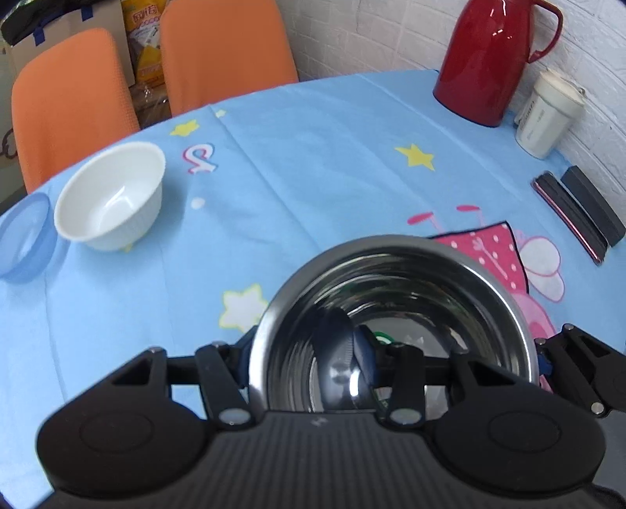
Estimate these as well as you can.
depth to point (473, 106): 37.3 cm
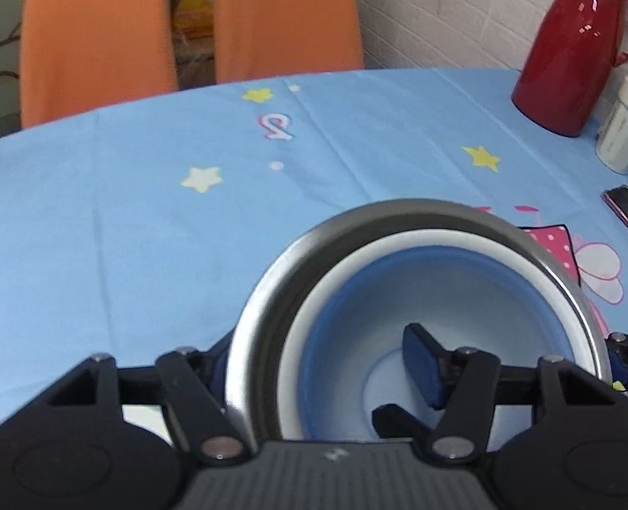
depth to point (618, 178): 45.2 cm
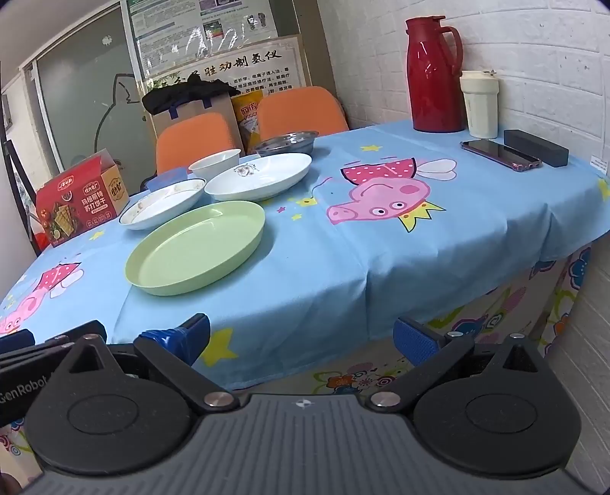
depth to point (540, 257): 27.0 cm
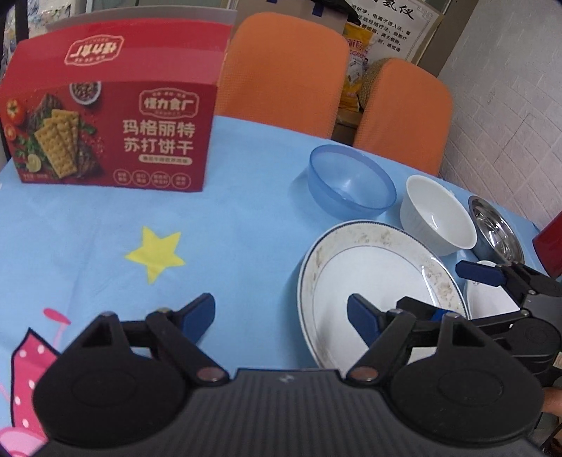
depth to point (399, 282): 23.1 cm
